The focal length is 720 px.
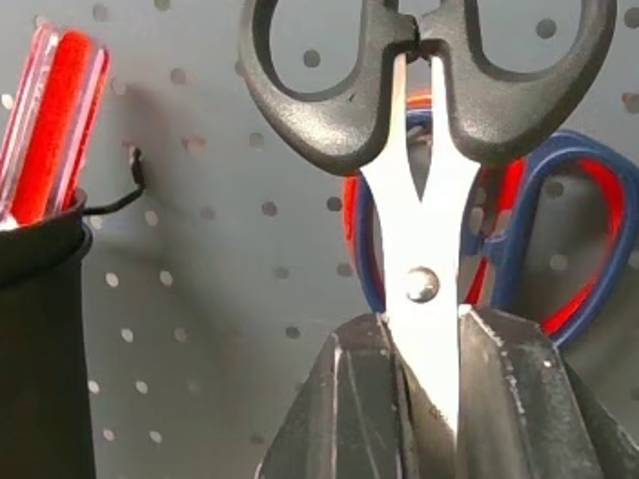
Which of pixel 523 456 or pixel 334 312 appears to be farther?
pixel 334 312

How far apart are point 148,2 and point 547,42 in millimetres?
132

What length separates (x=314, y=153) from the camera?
10.9cm

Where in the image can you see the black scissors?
(421, 68)

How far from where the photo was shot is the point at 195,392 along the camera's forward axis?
0.971ft

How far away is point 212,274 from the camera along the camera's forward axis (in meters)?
0.274

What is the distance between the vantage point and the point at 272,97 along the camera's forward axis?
4.47 inches

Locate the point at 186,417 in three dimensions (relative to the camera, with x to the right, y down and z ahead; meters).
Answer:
(-0.056, 0.075, 0.302)

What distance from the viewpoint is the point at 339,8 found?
0.747 feet

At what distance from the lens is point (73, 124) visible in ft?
0.798

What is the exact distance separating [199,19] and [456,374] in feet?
0.604

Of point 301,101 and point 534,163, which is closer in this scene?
point 301,101

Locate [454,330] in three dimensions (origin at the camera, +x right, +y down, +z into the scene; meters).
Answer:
(0.018, 0.012, 0.096)

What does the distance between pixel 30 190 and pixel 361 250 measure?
111 millimetres

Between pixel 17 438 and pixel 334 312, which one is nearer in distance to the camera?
pixel 17 438

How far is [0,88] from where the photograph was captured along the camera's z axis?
0.917 feet

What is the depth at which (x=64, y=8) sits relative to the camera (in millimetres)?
260
